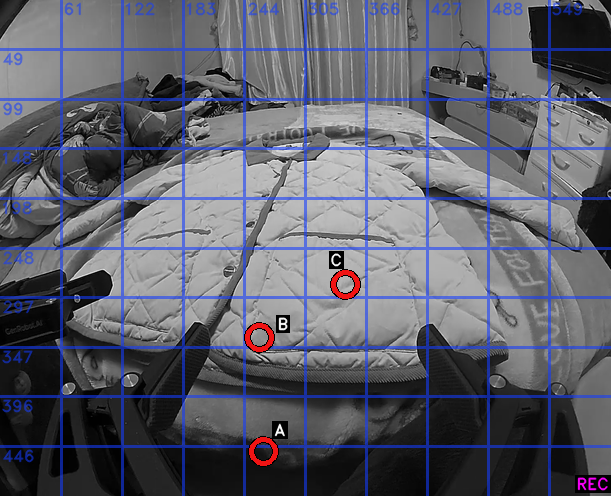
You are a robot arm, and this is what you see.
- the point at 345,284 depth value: 9 inches
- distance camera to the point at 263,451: 8 inches
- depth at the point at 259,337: 8 inches
